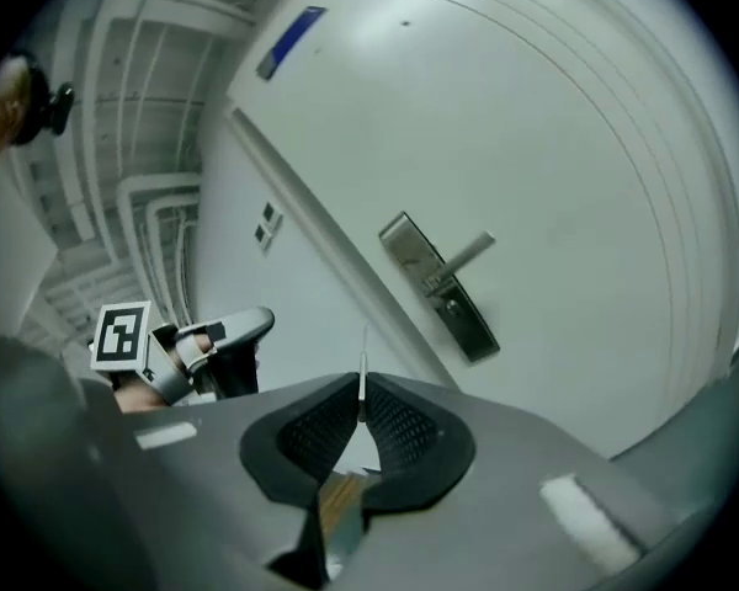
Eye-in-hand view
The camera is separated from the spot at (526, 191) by 226 millimeters.
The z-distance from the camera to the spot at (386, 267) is 381 millimeters.
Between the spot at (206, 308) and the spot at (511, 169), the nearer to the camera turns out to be the spot at (511, 169).
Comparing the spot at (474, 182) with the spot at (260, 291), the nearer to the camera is the spot at (474, 182).
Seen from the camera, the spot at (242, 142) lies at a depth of 492 millimeters.
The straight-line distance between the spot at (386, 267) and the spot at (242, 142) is 755 millimeters.
